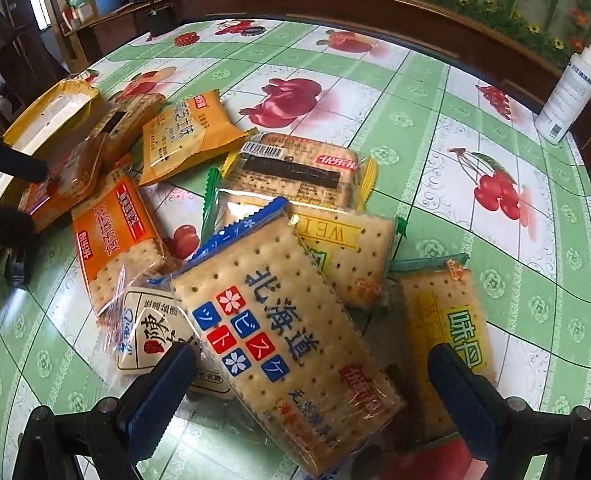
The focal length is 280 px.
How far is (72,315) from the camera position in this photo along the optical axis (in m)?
0.14

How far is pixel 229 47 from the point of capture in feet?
1.03

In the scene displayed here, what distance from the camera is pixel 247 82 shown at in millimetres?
258

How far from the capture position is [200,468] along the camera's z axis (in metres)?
0.10

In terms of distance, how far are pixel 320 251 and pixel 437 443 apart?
12.1 cm

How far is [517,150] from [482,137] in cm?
4.9

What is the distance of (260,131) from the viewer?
208mm

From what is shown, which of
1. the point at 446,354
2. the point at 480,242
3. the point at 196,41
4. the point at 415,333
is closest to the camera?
the point at 446,354

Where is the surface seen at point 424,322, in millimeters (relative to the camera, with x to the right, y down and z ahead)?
(62, 39, 122)

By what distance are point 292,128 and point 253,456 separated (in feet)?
0.73

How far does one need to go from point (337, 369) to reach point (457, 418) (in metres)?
0.05

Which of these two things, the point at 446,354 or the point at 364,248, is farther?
the point at 364,248

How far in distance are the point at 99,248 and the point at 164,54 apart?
13.83 inches

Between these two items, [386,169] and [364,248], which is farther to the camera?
[386,169]

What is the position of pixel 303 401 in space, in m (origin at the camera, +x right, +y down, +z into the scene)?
(0.002, 0.062, 0.096)

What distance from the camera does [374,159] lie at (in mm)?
196

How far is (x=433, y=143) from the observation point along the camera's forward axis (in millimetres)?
210

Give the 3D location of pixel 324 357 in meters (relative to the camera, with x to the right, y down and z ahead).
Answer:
(0.011, 0.045, 0.102)

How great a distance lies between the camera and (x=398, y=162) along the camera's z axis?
0.20 metres

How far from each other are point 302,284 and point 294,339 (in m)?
0.02

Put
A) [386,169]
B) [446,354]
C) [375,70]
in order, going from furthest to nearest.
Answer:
1. [375,70]
2. [386,169]
3. [446,354]

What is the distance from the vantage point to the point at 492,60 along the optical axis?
2.130ft
